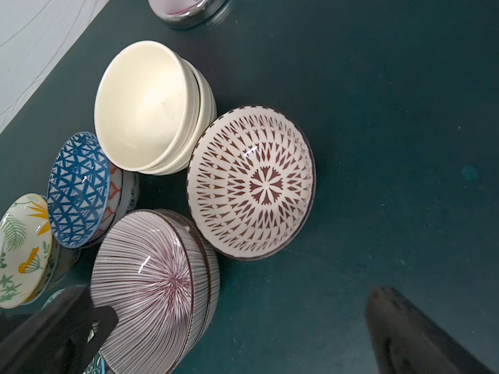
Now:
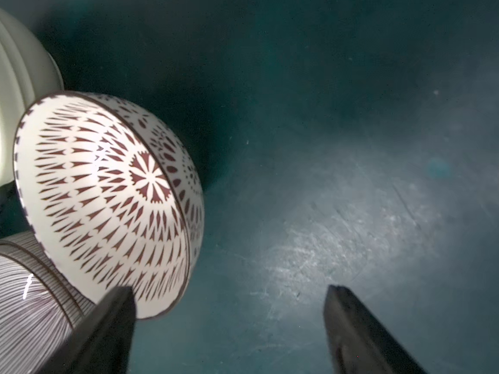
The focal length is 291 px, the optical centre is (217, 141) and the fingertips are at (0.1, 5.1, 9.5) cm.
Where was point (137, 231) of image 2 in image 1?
[248, 223]
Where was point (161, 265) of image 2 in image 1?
[268, 239]
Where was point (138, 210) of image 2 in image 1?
[250, 210]
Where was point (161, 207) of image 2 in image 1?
[269, 207]
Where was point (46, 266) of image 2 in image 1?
[184, 226]
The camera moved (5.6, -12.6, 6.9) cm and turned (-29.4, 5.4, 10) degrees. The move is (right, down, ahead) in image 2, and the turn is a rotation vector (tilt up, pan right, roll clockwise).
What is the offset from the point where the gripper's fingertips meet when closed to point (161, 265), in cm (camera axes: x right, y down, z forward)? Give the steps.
Same point in image 1: (268, 239)
Lens distortion: small
With the camera's turn undone = (268, 239) rotated by (29.4, -5.4, -10) degrees = (241, 78)
Shift in y = 78 - 265 = -187 px
Pixels from centre = 78 - 141 = -63 px
Depth = (focal length · move down - pixels from centre · move ahead) / shift = (291 · (-12.6) - (-63) · 6.9) / (-187) = (-3666.6 - (-434.7)) / (-187) = -3231.9 / (-187) = 17.3 cm
Right of the camera ≈ -3.3 cm
Down from the camera ≈ 6.9 cm
Offset = (right, down, depth) - fingertips = (-3.3, 6.9, 17.3) - (0.1, 5.1, 9.5) = (-3.4, 1.8, 7.8) cm
If I closed now, would that point be between the fingertips? no
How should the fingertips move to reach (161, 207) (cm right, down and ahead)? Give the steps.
Same point in image 1: (269, 207)
Lens distortion: small
With the camera's turn undone = (269, 207) rotated by (29.4, -5.4, -10) degrees = (239, 47)
Shift in y = 47 - 207 = -160 px
Pixels from centre = 47 - 141 = -94 px
Depth = (focal length · move down - pixels from centre · move ahead) / shift = (291 · (-12.6) - (-94) · 6.9) / (-160) = (-3666.6 - (-648.6)) / (-160) = -3018 / (-160) = 18.9 cm
Right of the camera ≈ -3.6 cm
Down from the camera ≈ 4.0 cm
Offset = (right, down, depth) - fingertips = (-3.6, 4.0, 18.9) - (0.1, 5.1, 9.5) = (-3.7, -1.1, 9.4) cm
If I closed now, would that point be between the fingertips? no
